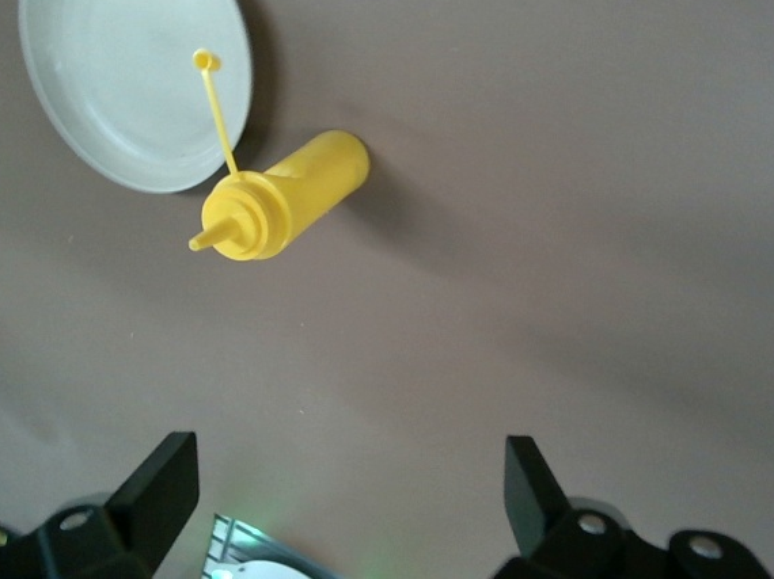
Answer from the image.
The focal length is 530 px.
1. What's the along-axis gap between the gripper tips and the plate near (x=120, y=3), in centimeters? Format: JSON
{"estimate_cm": 26.1}
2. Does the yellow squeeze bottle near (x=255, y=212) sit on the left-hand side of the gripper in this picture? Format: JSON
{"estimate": true}
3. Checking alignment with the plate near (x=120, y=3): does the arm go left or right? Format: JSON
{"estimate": "left"}
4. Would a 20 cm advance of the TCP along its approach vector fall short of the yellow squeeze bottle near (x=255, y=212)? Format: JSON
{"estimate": false}
